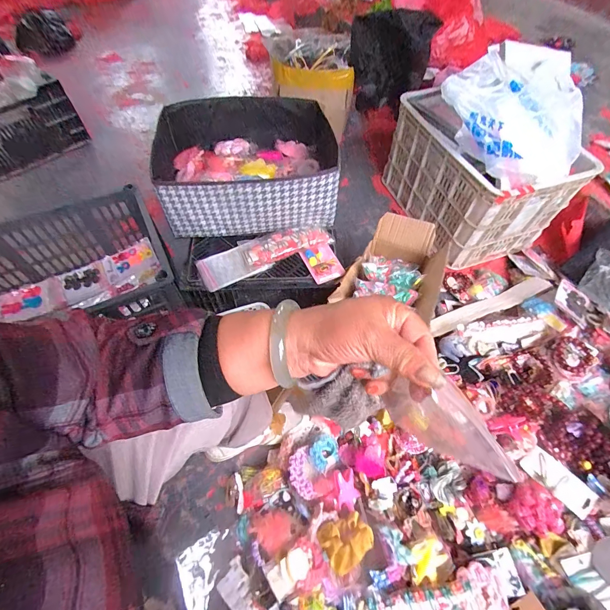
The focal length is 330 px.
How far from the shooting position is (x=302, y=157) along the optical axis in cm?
94.6

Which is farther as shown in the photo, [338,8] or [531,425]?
[338,8]

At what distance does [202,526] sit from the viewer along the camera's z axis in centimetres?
67.5

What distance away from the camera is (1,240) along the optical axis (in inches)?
32.32

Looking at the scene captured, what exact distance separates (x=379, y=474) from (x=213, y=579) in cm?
37.6

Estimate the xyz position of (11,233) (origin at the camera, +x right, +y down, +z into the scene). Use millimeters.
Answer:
(-728, -177, 816)

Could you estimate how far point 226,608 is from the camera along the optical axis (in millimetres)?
606

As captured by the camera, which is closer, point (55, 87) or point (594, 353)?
point (594, 353)

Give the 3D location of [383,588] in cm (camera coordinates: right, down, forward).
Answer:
(14.6, 52.4, 60.8)

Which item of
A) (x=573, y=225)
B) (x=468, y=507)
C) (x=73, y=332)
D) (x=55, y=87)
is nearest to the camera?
(x=73, y=332)

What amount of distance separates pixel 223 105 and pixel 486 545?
1179mm

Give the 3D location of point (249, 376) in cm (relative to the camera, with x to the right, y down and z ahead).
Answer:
(-4.8, 6.1, 28.3)

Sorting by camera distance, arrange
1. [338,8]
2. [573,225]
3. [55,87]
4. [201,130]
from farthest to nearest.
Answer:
[338,8], [55,87], [573,225], [201,130]

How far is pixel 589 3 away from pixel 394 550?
2.592 meters

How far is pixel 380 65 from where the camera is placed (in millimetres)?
1201

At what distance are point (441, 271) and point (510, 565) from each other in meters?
0.574

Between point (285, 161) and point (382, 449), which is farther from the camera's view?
point (285, 161)

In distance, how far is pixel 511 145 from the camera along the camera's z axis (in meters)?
0.816

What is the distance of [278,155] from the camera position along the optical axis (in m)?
0.927

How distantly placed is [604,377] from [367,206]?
2.734ft

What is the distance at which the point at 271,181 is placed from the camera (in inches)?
27.27

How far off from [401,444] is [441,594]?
0.833 ft

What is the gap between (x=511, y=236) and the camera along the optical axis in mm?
1007
